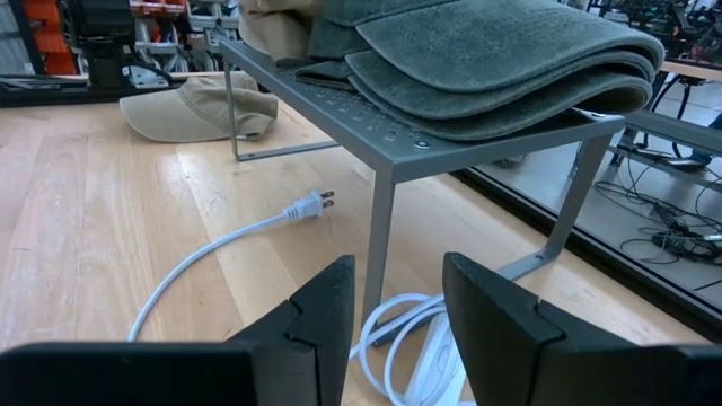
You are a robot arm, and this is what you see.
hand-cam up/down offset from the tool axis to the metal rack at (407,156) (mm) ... up 16
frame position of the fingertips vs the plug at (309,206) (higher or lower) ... lower
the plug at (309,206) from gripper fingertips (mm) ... 255
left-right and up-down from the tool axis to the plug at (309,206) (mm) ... left 63, down 69
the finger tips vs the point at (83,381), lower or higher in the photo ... higher
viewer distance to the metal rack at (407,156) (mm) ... 180
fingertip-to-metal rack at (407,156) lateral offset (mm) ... right 11
